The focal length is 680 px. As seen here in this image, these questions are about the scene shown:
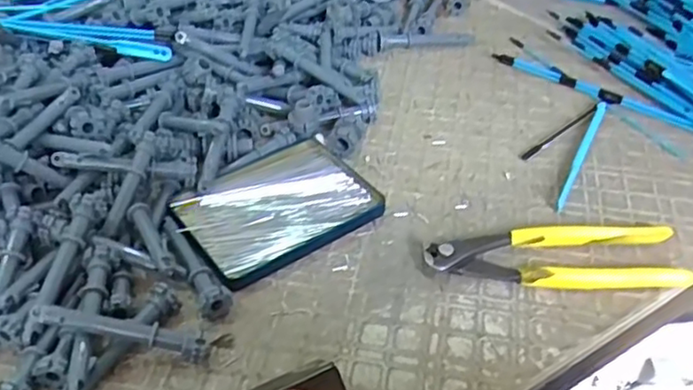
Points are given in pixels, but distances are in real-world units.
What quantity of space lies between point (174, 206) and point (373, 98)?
0.19 m

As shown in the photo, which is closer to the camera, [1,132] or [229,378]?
[229,378]

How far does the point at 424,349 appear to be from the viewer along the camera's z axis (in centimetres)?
39.6

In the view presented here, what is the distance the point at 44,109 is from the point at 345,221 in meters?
0.23

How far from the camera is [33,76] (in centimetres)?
49.8

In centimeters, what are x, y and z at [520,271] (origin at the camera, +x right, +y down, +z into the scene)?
(11.0, 4.9, 43.0)

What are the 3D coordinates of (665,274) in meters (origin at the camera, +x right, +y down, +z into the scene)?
(0.200, 0.050, 0.424)

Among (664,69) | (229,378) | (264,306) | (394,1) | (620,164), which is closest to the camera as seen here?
(229,378)

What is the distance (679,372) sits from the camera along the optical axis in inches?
27.71

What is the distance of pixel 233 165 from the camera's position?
0.51m

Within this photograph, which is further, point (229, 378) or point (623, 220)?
point (623, 220)

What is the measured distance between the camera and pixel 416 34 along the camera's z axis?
0.66 m

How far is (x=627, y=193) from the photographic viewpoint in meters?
0.49

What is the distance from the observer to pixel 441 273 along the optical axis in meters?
0.44

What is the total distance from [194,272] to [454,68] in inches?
12.88

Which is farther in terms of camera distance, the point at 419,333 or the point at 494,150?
the point at 494,150

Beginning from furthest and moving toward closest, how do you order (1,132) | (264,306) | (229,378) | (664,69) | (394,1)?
(394,1)
(664,69)
(1,132)
(264,306)
(229,378)

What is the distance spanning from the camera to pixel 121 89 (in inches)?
21.40

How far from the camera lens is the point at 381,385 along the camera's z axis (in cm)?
37.8

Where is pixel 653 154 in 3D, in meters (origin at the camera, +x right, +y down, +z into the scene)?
(0.241, -0.032, 0.532)

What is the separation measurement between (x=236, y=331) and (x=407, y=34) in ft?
1.21

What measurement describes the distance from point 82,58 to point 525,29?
0.42 metres

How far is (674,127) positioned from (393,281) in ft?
0.94
